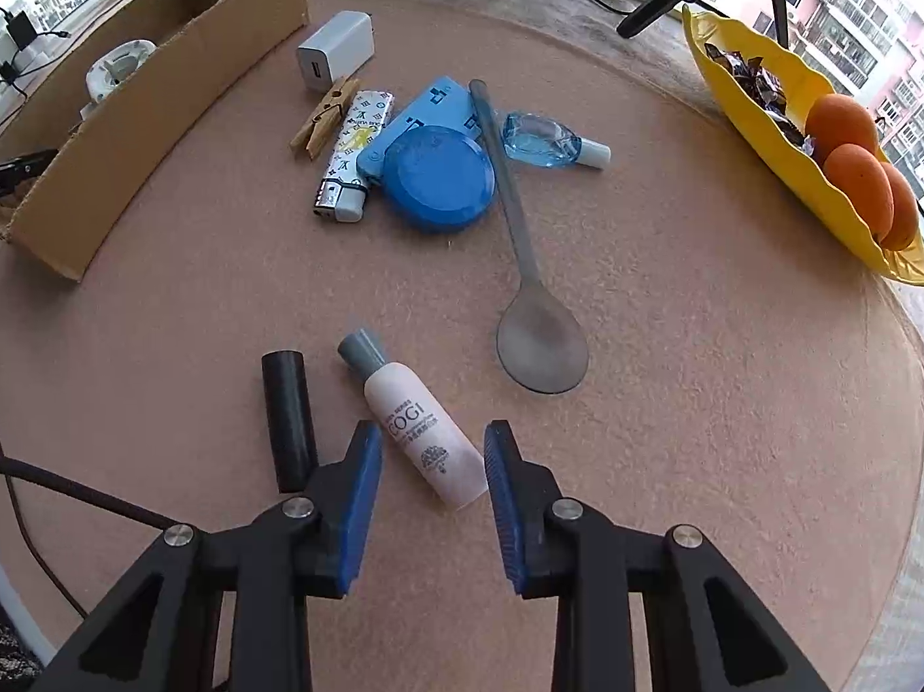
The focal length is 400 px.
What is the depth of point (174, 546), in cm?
6.0
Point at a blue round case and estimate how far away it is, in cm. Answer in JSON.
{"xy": [437, 176], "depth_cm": 16.1}
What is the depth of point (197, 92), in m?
0.184
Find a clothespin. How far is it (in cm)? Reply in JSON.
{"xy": [322, 117], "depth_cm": 18.4}
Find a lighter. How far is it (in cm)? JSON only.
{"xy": [348, 155], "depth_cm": 17.5}
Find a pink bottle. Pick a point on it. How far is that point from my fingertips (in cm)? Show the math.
Where the fingertips would meet: pixel (434, 439), depth ≈ 12.9 cm
Pink bottle: pixel (424, 430), depth ≈ 12.8 cm
Ahead = object depth - fingertip depth = 12.8 - 12.9 = -0.1 cm
Right of the fingertips ≈ -0.3 cm
Down from the fingertips ≈ -0.3 cm
Straight-line distance = sqrt(ahead^2 + right^2 + down^2) = sqrt((-0.1)^2 + (-0.3)^2 + (-0.3)^2) = 0.4 cm
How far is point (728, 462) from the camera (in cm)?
13.9
